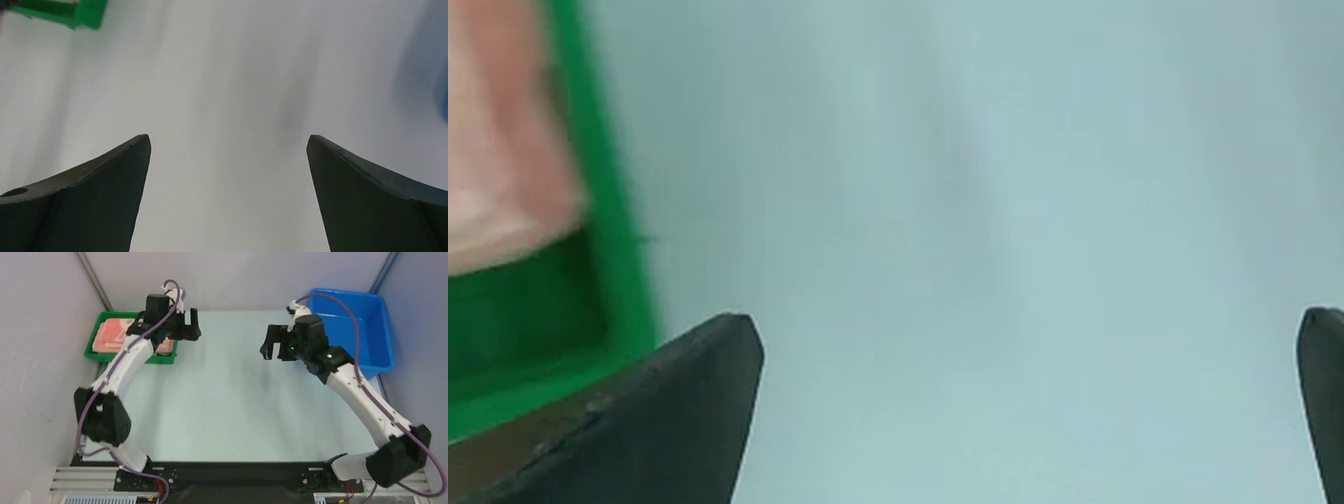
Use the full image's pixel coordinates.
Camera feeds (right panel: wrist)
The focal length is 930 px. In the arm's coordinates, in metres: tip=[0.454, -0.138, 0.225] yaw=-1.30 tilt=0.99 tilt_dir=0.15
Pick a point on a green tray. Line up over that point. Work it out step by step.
Green tray: at (597, 219)
Going straight down, the gripper lands at: (938, 309)
Gap right in the image ≈ -0.111 m
Gap up in the image ≈ 0.030 m
Image right, in the arm's axes = (cos(yaw), sin(yaw)) = (cos(-1.30), sin(-1.30)) = (0.267, -0.964)
Image up, in the arm's axes = (-sin(yaw), cos(yaw)) = (0.964, 0.267)
Move = gap right * image right + gap up * image up = -0.111 * (0.267, -0.964) + 0.030 * (0.964, 0.267) = (-0.001, 0.115) m
Target = tip + move = (0.454, -0.138) + (-0.001, 0.115) = (0.453, -0.023) m
Length of the move = sqrt((-0.001)^2 + 0.115^2) = 0.115 m
Already lined up (within 0.02 m)? 0.115 >= 0.02, so no
